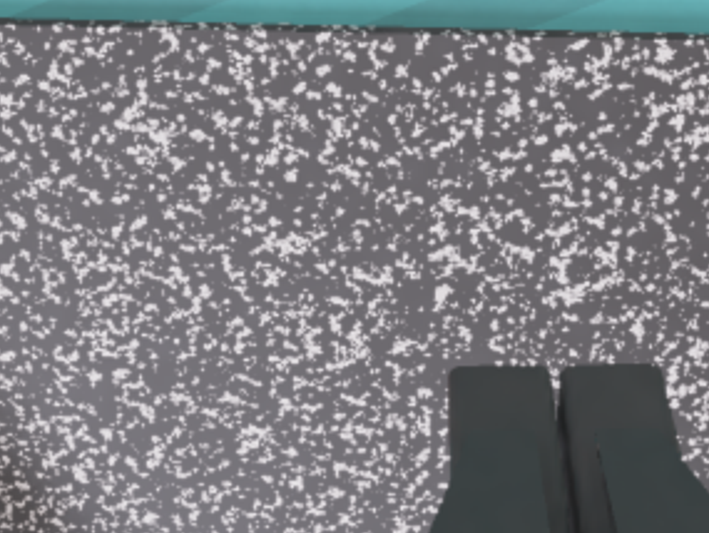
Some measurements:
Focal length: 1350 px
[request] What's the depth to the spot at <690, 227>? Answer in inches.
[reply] Approximately 6.7 inches.
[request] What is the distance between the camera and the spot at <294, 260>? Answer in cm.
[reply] Approximately 17.5 centimeters.
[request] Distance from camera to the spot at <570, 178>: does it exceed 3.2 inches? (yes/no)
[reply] Yes.
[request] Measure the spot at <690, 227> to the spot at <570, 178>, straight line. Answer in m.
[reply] Approximately 0.017 meters.
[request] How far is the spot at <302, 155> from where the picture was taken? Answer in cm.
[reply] Approximately 16.6 centimeters.
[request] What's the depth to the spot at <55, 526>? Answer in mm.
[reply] Approximately 203 millimeters.
